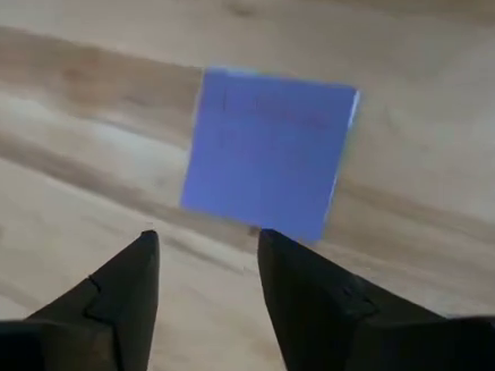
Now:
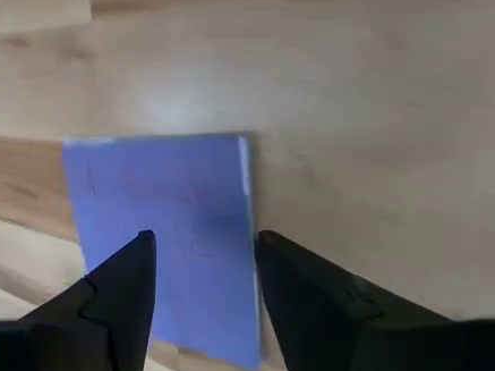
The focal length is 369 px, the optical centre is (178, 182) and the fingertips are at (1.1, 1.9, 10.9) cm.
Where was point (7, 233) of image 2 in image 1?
[102, 134]
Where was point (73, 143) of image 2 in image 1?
[214, 72]
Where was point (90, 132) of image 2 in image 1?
[233, 66]
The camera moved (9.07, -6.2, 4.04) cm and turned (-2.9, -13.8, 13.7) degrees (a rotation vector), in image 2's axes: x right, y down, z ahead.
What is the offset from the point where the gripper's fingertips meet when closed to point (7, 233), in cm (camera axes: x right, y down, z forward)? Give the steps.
Match in image 1: (102, 134)
Lens distortion: small
Corrected for the turn = (102, 134) rotated by (2.9, 13.8, -13.7) degrees = (180, 125)
Parallax in x = 180 − 7 = 173 px
Pixels from centre = 180 − 178 = 2 px
Depth = (focal length × move right − pixels from centre × move ahead) ÷ parallax = (369 × 9.07 − 2 × 4.04) ÷ 173 = (3346.83 − 8.08) ÷ 173 = 3338.75 ÷ 173 = 19.3 cm
Right of the camera = (x − centre x) × depth ÷ focal length = (7 − 178) × 19.3 ÷ 369 = -8.9 cm
Down from the camera = (y − centre y) × depth ÷ focal length = (233 − 182) × 19.3 ÷ 369 = 2.7 cm
Offset = (right, down, depth) − fingertips = (-8.9, 2.7, 19.3) − (1.1, 1.9, 10.9) = (-10.0, 0.8, 8.4) cm
Between the fingers? no
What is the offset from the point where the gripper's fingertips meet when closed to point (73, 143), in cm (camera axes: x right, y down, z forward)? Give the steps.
Match in image 1: (214, 72)
Lens distortion: small
Corrected for the turn = (214, 72) rotated by (2.9, 13.8, -13.7) degrees = (276, 29)
Parallax in x = 276 − 73 = 203 px
Pixels from centre = 276 − 178 = 98 px
Depth = (focal length × move right − pixels from centre × move ahead) ÷ parallax = (369 × 9.07 − 98 × 4.04) ÷ 203 = (3346.83 − 395.92) ÷ 203 = 2950.91 ÷ 203 = 14.5 cm
Right of the camera = (x − centre x) × depth ÷ focal length = (73 − 178) × 14.5 ÷ 369 = -4.1 cm
Down from the camera = (y − centre y) × depth ÷ focal length = (143 − 182) × 14.5 ÷ 369 = -1.5 cm
Offset = (right, down, depth) − fingertips = (-4.1, -1.5, 14.5) − (1.1, 1.9, 10.9) = (-5.2, -3.4, 3.6) cm
Between the fingers? no
